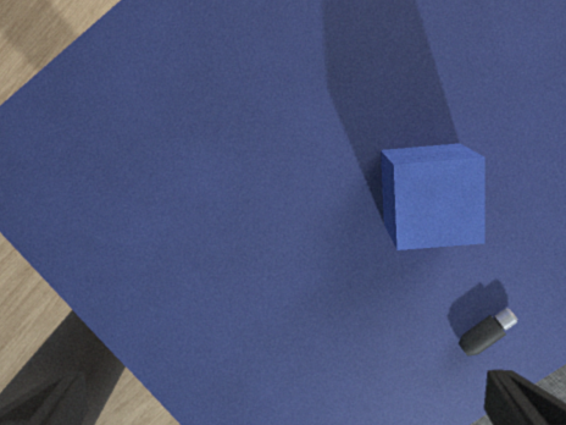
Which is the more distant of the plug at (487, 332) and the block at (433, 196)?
the plug
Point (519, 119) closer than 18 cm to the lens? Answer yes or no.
no
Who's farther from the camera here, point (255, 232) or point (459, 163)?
point (255, 232)
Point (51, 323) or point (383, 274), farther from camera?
point (51, 323)
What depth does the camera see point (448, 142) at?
42 cm
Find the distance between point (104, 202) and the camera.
44 cm
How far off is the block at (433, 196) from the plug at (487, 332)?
14 cm
